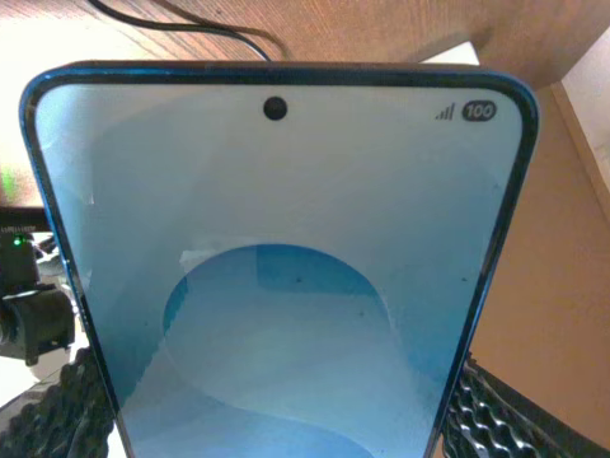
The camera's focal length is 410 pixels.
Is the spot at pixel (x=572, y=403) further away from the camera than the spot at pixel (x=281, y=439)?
yes
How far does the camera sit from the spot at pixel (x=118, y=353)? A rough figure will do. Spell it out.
eight centimetres
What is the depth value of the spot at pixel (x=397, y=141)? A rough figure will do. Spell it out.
six centimetres
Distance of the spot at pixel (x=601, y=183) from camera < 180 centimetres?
yes
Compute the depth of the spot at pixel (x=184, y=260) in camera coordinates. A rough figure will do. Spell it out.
seven centimetres
